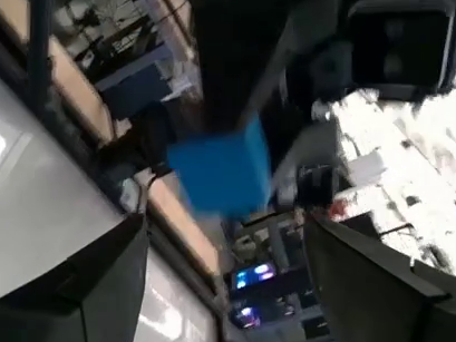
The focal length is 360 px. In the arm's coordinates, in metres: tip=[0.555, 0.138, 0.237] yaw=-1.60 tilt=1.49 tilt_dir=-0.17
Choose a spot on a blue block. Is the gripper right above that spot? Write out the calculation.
Blue block: at (221, 162)
Going straight down, the gripper lands: left of the picture
Gap right in the picture ≈ -0.009 m (as if seen from straight overhead; perspective puts the point's pixel right of the landing spot)
Gap up in the picture ≈ 0.025 m
Picture right, in the arm's axes = (cos(yaw), sin(yaw)) = (cos(-1.60), sin(-1.60)) = (-0.029, -1.000)
Picture up, in the arm's axes = (-sin(yaw), cos(yaw)) = (1.000, -0.029)
Move = gap right × picture right + gap up × picture up = -0.009 × (-0.029, -1.000) + 0.025 × (1.000, -0.029) = (0.025, 0.008) m
Goal = tip + move = (0.555, 0.138) + (0.025, 0.008) = (0.580, 0.146) m
Length of the move = √(0.025² + 0.008²) = 0.026 m
Lined up (within 0.02 m)? 0.026 ≥ 0.02, so no
